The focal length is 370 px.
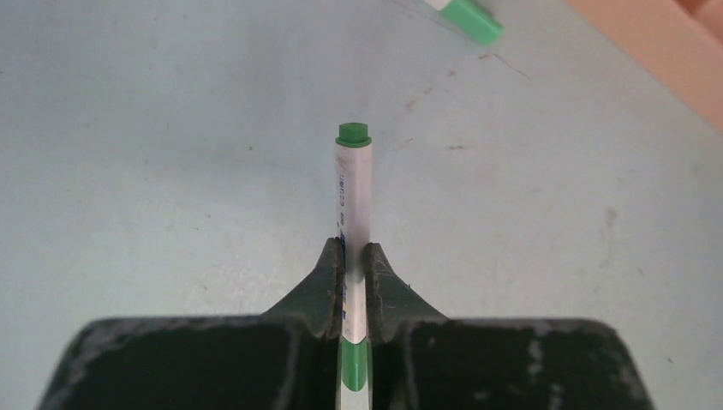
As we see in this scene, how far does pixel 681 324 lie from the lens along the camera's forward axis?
281 millimetres

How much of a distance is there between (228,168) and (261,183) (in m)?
0.016

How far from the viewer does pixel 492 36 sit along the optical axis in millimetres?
177

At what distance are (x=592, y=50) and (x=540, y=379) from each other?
22.8cm

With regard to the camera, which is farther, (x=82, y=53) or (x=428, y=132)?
(x=428, y=132)

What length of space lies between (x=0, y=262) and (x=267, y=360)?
18.9cm

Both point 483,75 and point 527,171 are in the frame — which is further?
point 527,171

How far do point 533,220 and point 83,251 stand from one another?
0.233m

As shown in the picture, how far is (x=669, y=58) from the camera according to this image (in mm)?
195

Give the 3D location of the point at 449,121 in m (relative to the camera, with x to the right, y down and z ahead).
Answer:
(0.045, -0.043, 0.190)

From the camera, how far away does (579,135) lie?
0.700 feet

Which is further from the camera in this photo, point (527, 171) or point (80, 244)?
point (527, 171)

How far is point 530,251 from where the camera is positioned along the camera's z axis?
0.225 meters

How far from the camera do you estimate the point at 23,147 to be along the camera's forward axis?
0.147 metres

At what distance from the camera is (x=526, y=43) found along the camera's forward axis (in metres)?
0.191

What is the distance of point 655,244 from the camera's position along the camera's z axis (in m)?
0.252

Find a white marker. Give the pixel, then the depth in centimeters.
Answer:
[351,192], 11.4 centimeters

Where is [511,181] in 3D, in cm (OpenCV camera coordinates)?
(8.6, -1.3, 20.9)
